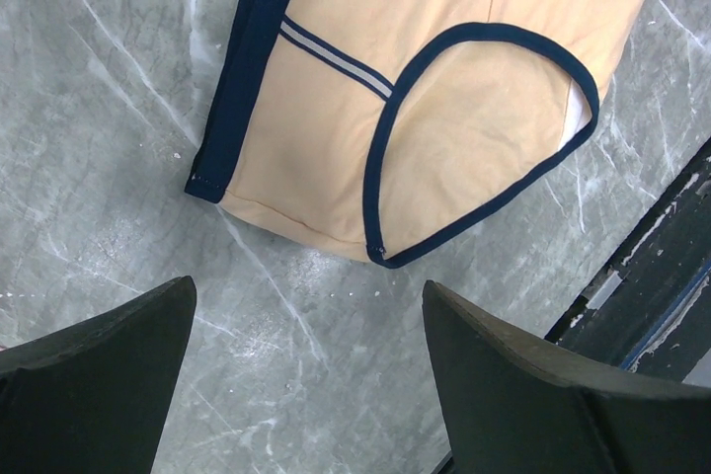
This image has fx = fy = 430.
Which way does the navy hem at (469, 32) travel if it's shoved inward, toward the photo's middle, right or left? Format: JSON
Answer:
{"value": "left"}
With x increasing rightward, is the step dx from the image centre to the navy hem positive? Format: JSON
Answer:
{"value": "yes"}
